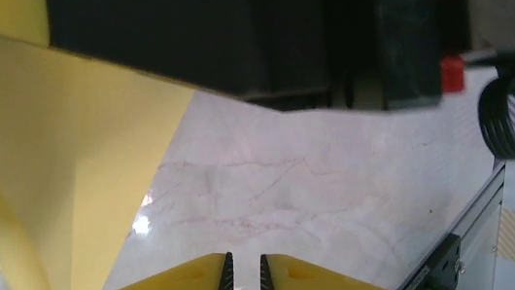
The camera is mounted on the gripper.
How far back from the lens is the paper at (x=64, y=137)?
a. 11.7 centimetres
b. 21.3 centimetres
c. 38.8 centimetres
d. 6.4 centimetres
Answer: a
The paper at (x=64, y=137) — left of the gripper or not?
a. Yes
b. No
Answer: a
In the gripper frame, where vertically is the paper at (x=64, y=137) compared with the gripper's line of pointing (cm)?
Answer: up by 1.9 centimetres
